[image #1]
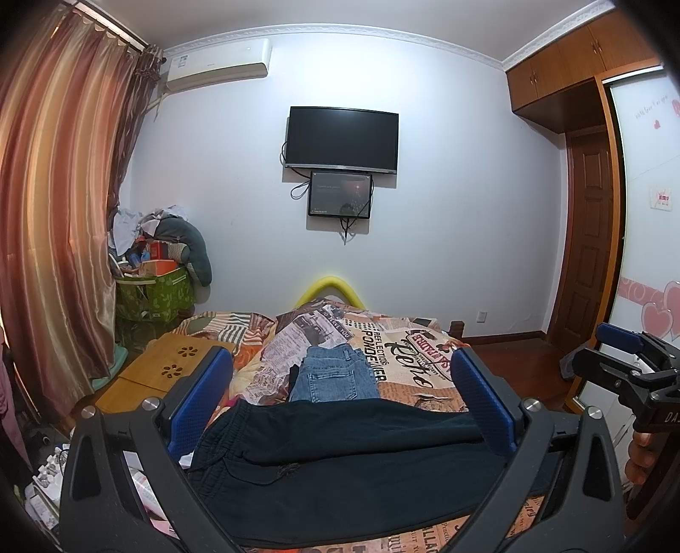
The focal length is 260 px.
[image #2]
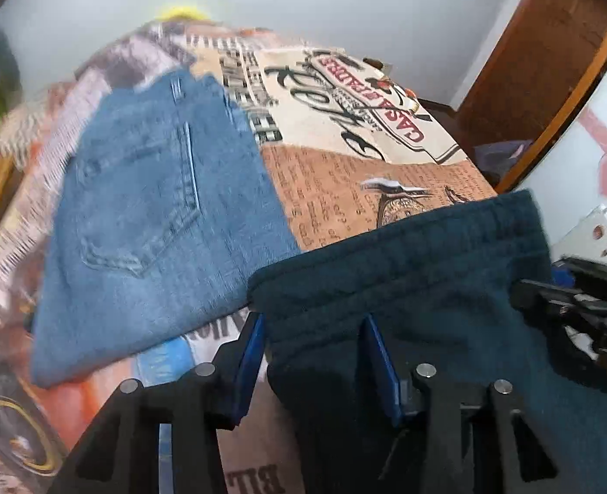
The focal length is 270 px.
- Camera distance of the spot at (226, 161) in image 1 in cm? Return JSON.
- {"estimate_cm": 158}
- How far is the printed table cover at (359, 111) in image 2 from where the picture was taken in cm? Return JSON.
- {"estimate_cm": 37}
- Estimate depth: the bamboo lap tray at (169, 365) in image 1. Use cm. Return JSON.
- {"estimate_cm": 70}
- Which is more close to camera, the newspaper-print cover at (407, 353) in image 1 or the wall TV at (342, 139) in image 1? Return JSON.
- {"estimate": "newspaper-print cover"}
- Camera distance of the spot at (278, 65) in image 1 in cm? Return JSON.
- {"estimate_cm": 143}
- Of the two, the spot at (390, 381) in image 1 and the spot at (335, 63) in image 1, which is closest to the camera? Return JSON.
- {"estimate": "spot at (390, 381) in image 1"}
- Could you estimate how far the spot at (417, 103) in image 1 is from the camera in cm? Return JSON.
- {"estimate_cm": 155}
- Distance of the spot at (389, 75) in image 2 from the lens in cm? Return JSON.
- {"estimate_cm": 148}
